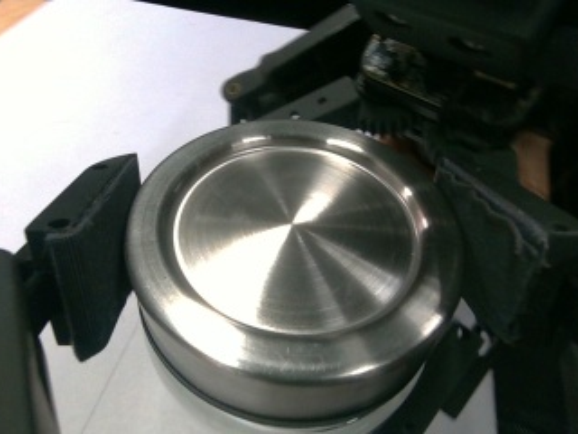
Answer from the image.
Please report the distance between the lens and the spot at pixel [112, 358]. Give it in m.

0.211 meters

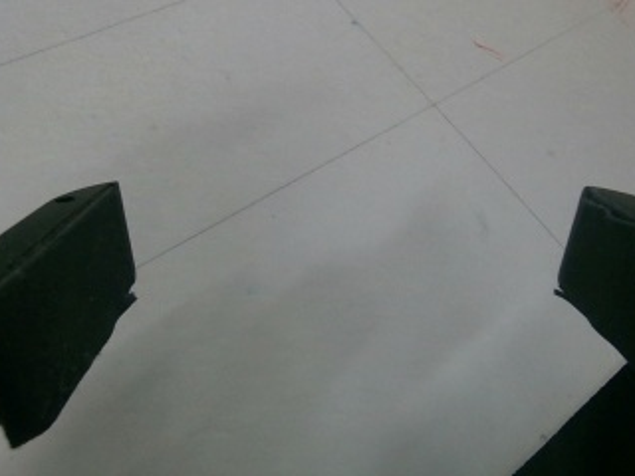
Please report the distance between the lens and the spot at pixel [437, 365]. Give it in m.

0.123 meters

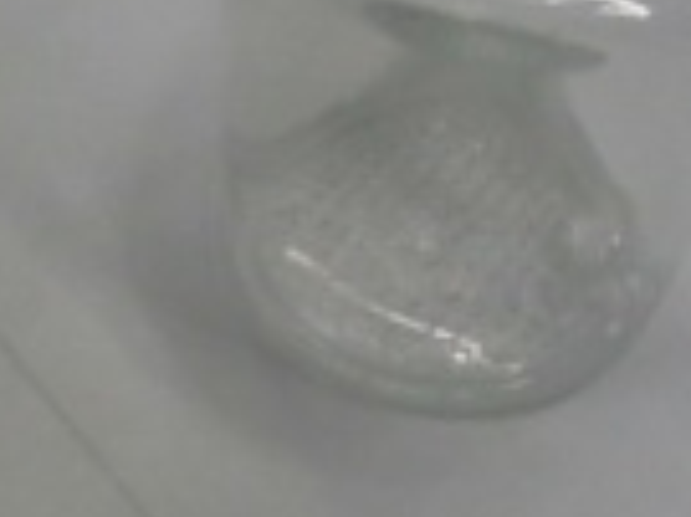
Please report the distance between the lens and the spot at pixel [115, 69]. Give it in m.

0.219 meters

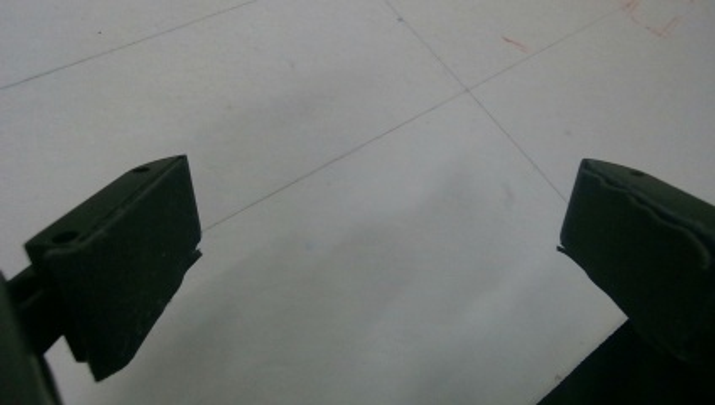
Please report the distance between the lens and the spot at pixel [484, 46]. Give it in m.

0.173 meters

